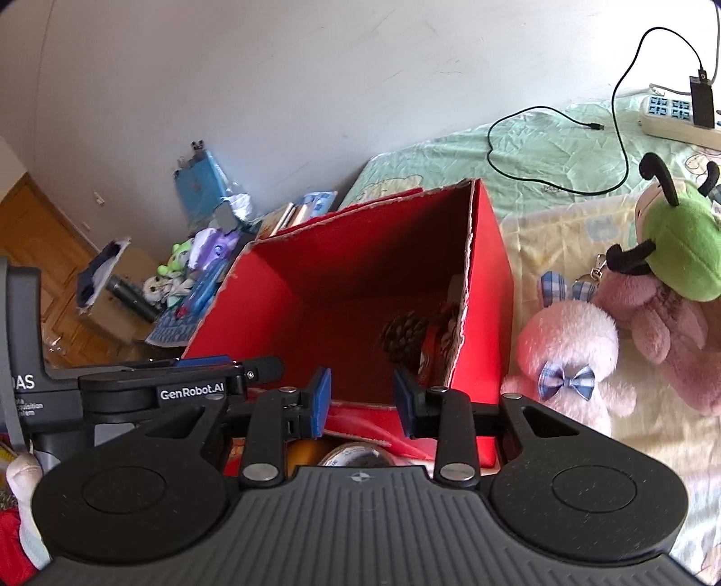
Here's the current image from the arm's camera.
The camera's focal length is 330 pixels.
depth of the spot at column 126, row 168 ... 1048 mm
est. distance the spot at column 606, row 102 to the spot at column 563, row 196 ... 301 mm
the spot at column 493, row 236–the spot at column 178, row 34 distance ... 881 mm
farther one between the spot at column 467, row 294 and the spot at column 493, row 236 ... the spot at column 493, row 236
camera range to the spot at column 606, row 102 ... 417 mm
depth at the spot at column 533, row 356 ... 204 mm
